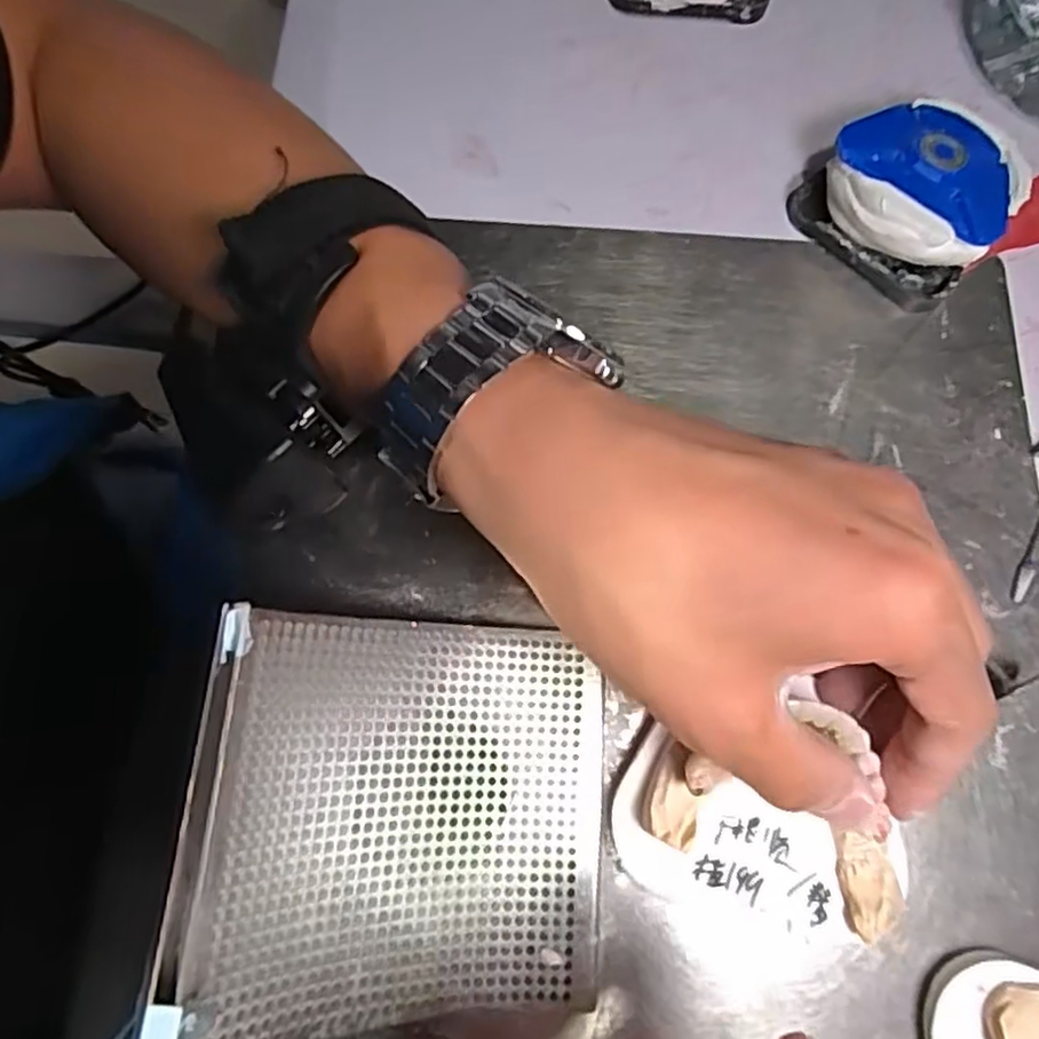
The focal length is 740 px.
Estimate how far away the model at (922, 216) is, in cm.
27.5
